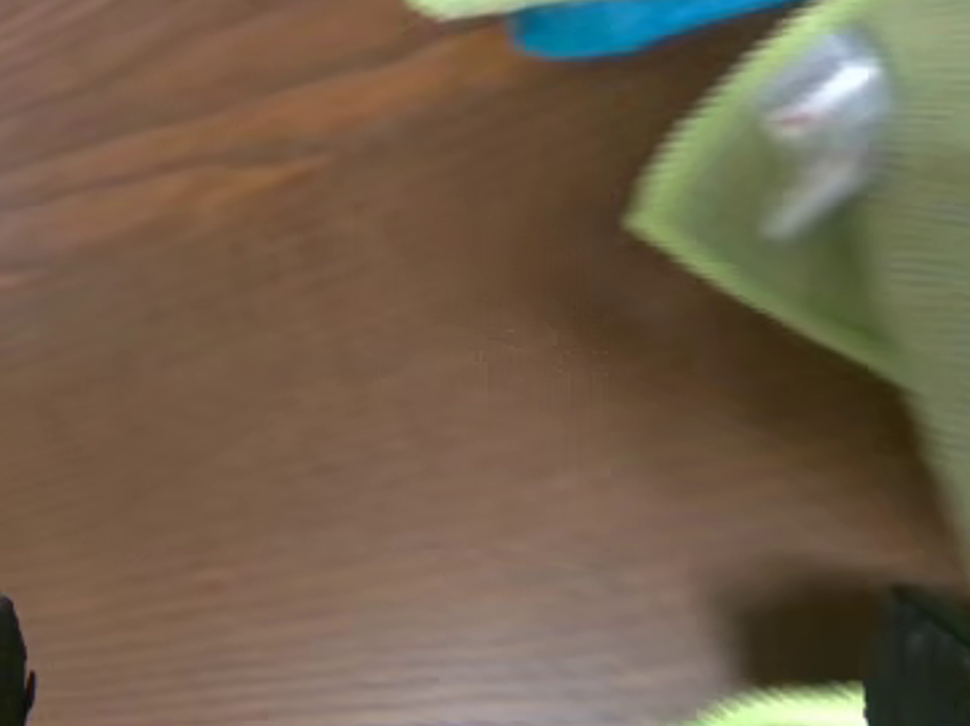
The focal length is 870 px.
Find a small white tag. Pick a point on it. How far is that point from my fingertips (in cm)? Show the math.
Where the fingertips would meet: at (429, 661), depth: about 9.5 cm
Small white tag: at (829, 95), depth: about 14.9 cm
Ahead = object depth - fingertip depth = 14.9 - 9.5 = 5.4 cm
Right of the fingertips: about 6.9 cm
Down from the fingertips: about -7.7 cm
Total distance = sqrt(ahead^2 + right^2 + down^2) = sqrt(5.4^2 + 6.9^2 + (-7.7)^2) = 11.7 cm
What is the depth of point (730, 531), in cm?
17.0
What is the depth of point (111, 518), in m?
0.230
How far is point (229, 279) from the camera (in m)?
0.227
